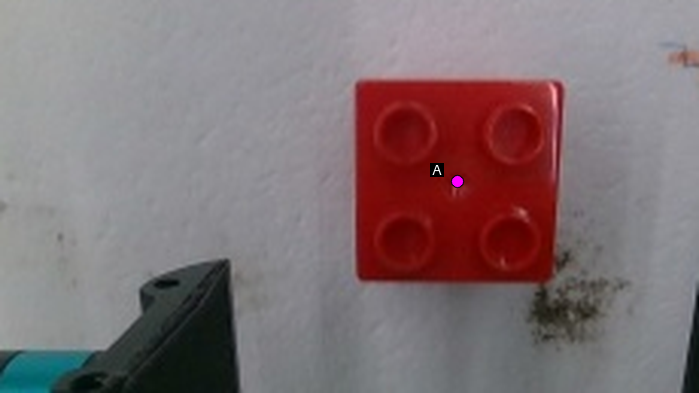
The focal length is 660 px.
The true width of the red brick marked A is 3 centimetres.
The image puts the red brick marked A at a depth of 10 centimetres.
